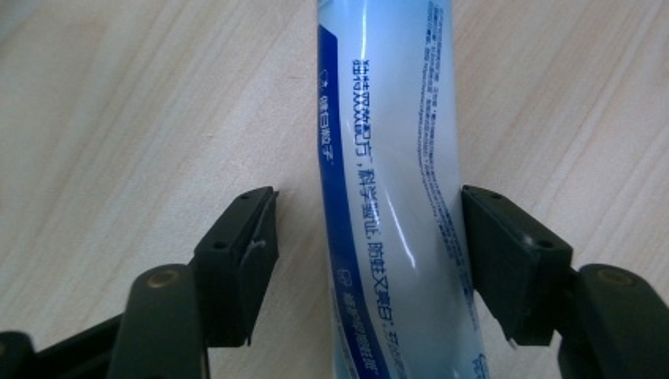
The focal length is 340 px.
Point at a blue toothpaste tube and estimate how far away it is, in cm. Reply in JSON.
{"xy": [407, 333], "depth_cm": 7.8}
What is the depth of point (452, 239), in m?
0.080
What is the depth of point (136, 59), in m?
0.111
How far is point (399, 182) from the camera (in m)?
0.079
